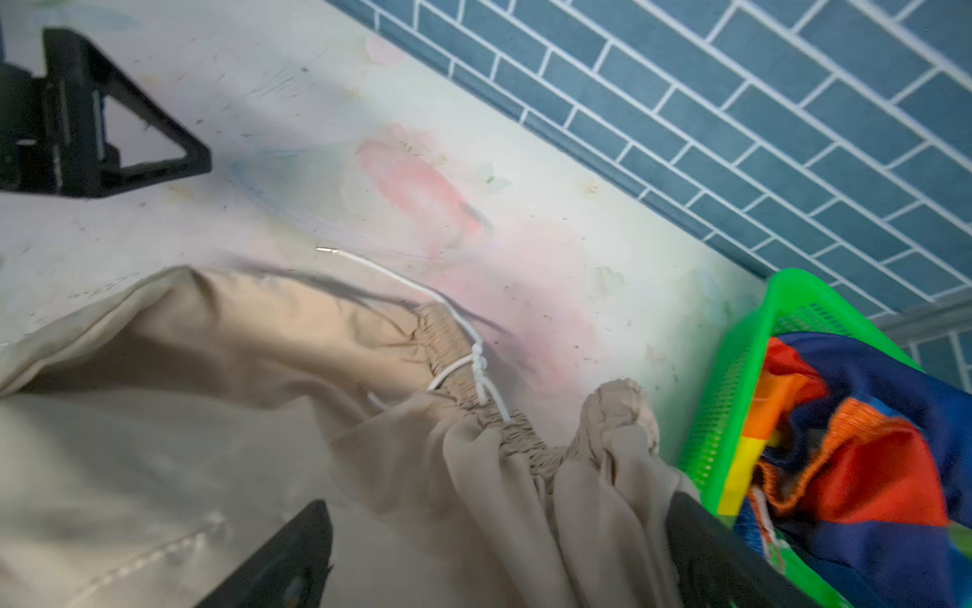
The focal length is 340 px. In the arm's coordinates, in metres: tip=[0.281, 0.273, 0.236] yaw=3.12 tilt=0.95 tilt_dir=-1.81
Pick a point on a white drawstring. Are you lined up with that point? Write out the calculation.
White drawstring: at (484, 385)
Spot straight below the gripper: (414, 500)
Gap right in the image ≈ 0.047 m
Gap up in the image ≈ 0.082 m
Image right, in the arm's axes = (cos(yaw), sin(yaw)) = (cos(3.12), sin(3.12)) = (-1.000, 0.022)
Image up, in the arm's axes = (-sin(yaw), cos(yaw)) = (-0.022, -1.000)
Move = gap right × image right + gap up × image up = 0.047 × (-1.000, 0.022) + 0.082 × (-0.022, -1.000) = (-0.049, -0.081) m
Target = tip + move = (0.281, 0.273) + (-0.049, -0.081) = (0.232, 0.192) m
Distance to move = √((-0.049)² + (-0.081)²) = 0.095 m
Lined up (within 0.02 m)? 0.095 ≥ 0.02, so no
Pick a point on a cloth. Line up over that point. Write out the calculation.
Cloth: at (862, 478)
Spot straight below the gripper: (414, 500)
Gap right in the image ≈ 0.347 m
Gap up in the image ≈ 0.011 m
Image right, in the arm's axes = (cos(yaw), sin(yaw)) = (cos(3.12), sin(3.12)) = (-1.000, 0.022)
Image up, in the arm's axes = (-sin(yaw), cos(yaw)) = (-0.022, -1.000)
Move = gap right × image right + gap up × image up = 0.347 × (-1.000, 0.022) + 0.011 × (-0.022, -1.000) = (-0.347, -0.003) m
Target = tip + move = (0.281, 0.273) + (-0.347, -0.003) = (-0.066, 0.270) m
Distance to move = √((-0.347)² + (-0.003)²) = 0.347 m
Lined up already (within 0.02 m)? 0.347 ≥ 0.02, so no
